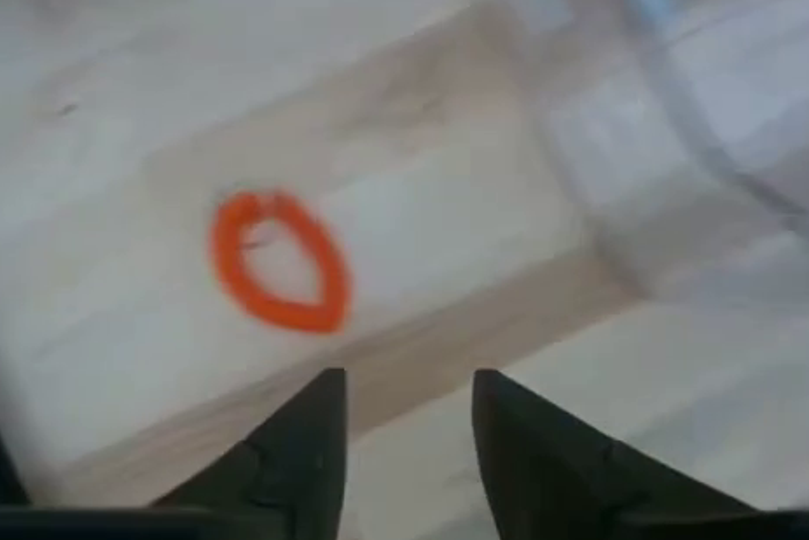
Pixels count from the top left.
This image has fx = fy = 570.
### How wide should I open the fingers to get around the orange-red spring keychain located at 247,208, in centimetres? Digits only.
4.5

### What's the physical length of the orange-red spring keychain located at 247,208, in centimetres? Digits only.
6.7

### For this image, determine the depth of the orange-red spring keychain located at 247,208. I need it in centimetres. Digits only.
22.2

